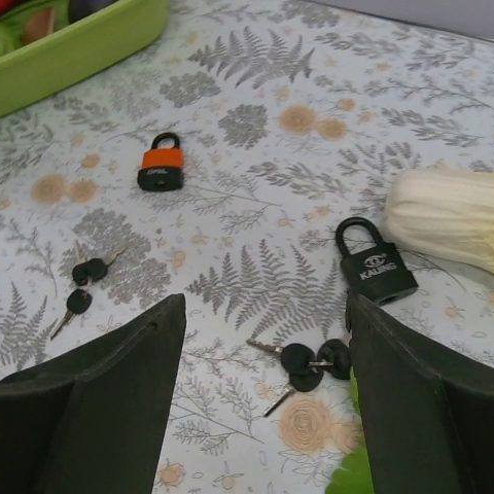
from the camera's view, the black padlock at (377,273) is, relative to the key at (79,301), on the right.
The vertical direction in the picture that takes the orange OPEL padlock at (162,170) to the black padlock at (377,273) is down.
The horizontal direction the black padlock at (377,273) must move in the image to reach the orange OPEL padlock at (162,170) is left.
The way the orange OPEL padlock at (162,170) must go, vertically in the frame, to land at the key is down.
